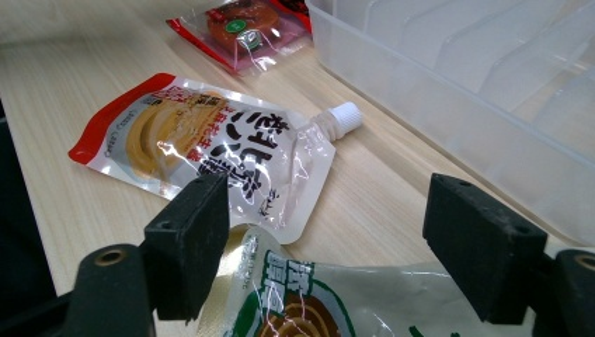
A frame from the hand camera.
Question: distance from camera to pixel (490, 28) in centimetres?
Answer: 17.0 cm

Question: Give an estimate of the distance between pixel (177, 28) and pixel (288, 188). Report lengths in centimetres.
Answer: 20.3 cm

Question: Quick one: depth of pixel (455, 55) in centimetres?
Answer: 15.4 cm

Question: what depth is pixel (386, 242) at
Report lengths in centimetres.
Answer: 15.1 cm

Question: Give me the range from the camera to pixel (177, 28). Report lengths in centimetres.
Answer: 27.4 cm

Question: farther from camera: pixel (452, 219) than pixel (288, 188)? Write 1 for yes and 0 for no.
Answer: 0

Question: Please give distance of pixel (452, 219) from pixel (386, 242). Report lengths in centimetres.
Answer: 7.0 cm

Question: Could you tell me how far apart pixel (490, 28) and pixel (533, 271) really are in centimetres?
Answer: 15.6 cm

